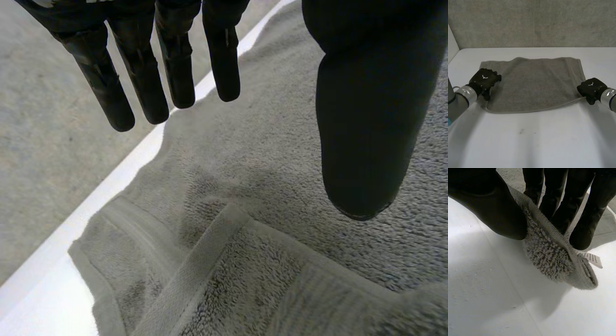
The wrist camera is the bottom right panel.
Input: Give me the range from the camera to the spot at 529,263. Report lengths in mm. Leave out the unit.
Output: 148
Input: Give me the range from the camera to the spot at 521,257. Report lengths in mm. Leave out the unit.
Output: 147
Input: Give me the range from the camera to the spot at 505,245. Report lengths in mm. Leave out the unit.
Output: 145
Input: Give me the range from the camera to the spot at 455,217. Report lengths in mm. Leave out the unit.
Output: 138
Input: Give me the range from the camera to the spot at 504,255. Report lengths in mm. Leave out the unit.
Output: 139
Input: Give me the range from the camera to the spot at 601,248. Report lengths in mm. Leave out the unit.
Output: 272
